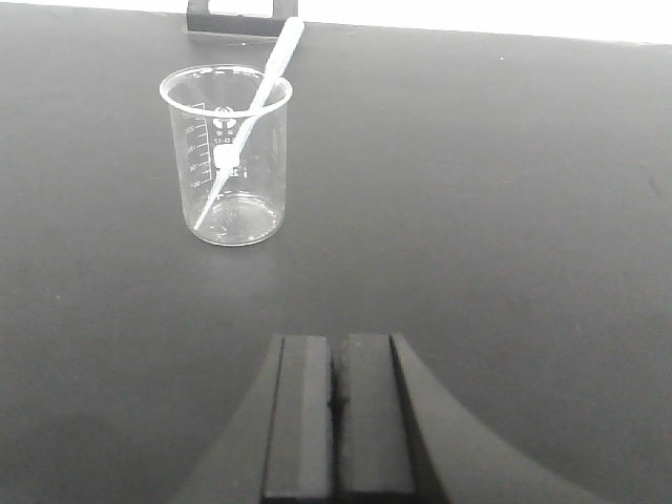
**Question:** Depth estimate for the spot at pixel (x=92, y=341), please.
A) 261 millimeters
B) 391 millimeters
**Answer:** A)

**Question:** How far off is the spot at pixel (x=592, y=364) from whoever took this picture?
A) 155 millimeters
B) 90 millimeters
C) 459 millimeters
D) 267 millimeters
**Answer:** D)

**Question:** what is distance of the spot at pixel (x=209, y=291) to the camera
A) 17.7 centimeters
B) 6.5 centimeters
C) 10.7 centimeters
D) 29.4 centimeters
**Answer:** D)

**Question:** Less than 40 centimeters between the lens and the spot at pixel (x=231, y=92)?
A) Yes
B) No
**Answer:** A)

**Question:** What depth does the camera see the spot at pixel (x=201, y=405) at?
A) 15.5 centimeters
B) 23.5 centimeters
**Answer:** B)

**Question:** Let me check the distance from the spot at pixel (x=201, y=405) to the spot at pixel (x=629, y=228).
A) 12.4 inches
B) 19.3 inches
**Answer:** A)

